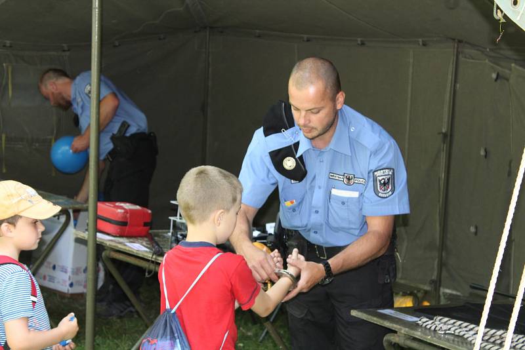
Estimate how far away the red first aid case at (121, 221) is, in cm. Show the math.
Endpoints: (96, 218), (151, 220)
Physical span ~ 33.8 cm
Apparent span = sqrt((151 - 96)**2 + (220 - 218)**2) = 55 px
Focal length ~ 760 px
Depth = focal length * physical span / apparent span = 760 * 33.8 / 55 = 467.1 cm
